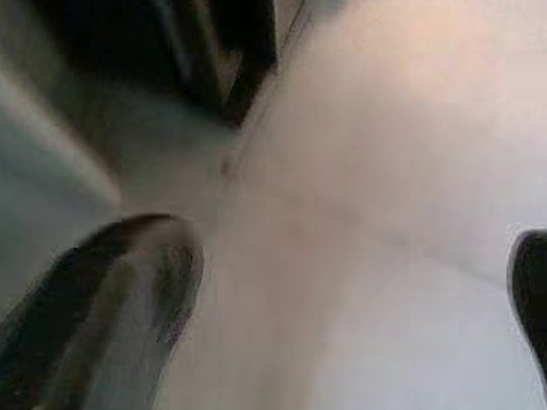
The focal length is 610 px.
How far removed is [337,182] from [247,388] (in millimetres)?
249

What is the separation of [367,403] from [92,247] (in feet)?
1.901

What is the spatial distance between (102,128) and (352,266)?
36.1 cm

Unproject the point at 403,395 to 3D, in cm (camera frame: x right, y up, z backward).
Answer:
(13.4, -19.6, -61.4)

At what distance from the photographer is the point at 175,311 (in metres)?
0.095

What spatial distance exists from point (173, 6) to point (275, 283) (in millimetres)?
297

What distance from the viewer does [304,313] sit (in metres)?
0.645

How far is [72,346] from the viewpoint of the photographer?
2.49 inches

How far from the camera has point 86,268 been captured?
76mm

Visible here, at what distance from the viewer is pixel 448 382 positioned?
2.022 ft

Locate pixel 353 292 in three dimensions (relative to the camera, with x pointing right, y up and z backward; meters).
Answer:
(0.087, -0.094, -0.651)

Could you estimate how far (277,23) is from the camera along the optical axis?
0.650m

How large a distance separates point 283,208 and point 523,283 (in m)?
0.595

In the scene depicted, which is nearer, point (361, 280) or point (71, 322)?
point (71, 322)

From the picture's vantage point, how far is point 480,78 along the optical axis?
2.580 ft

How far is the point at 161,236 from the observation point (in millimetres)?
89

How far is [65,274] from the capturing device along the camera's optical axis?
0.075m

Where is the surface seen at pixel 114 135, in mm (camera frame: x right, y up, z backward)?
(-196, 86, -774)

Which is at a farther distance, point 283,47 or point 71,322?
point 283,47

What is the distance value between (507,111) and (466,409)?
1.251 ft
